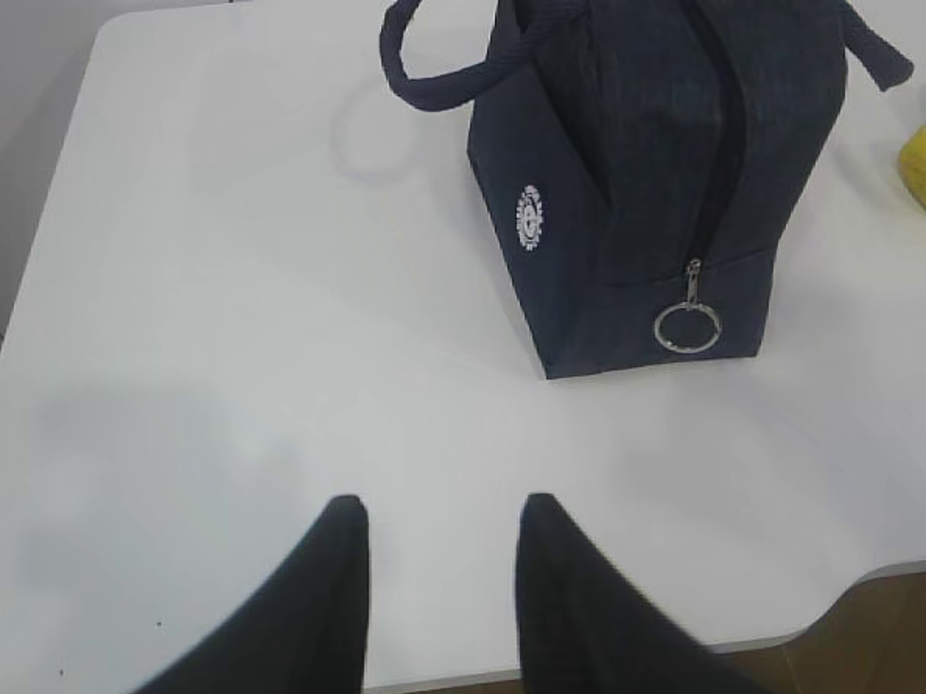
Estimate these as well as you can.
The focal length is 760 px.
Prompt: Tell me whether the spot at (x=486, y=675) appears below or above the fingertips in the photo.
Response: Below

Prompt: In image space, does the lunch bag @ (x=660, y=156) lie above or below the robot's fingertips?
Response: Above

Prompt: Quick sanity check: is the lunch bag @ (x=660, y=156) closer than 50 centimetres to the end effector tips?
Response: Yes

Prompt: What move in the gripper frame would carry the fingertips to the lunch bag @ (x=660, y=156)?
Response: 9.1 centimetres to the right, 3.6 centimetres up and 22.3 centimetres forward

